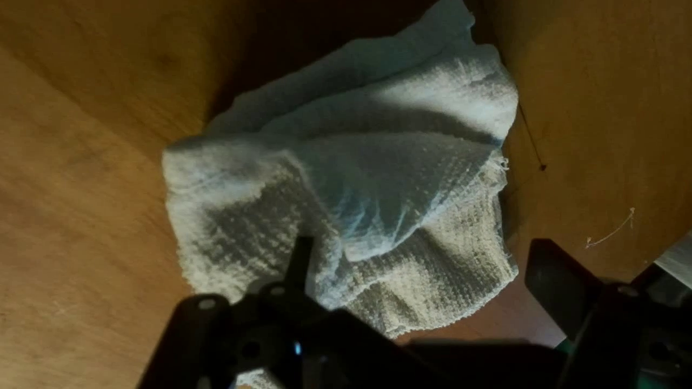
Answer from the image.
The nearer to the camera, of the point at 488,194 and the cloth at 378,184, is the cloth at 378,184.
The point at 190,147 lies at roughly 0.12 m from the camera.
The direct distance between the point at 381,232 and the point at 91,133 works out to 0.11 m.
